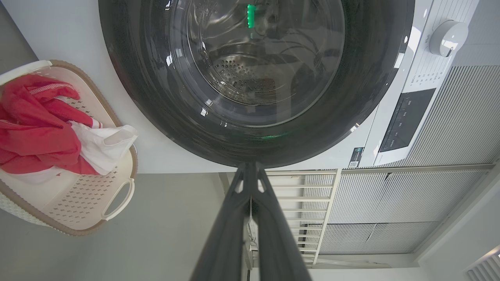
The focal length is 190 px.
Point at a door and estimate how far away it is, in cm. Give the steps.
Pixel: (148, 97)
Endpoints: (122, 84), (390, 84)
Span in the image = 390 - 122 = 268 px
Physical span ≈ 49.0 cm
Depth = focal length * physical span / span in the image = 190 * 49.0 / 268 = 34.7 cm
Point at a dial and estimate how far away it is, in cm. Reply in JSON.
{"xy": [449, 37], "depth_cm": 30.6}
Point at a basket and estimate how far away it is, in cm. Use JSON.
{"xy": [59, 203], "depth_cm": 40.6}
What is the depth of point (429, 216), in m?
2.091
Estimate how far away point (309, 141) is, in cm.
41.1
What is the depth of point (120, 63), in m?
0.333
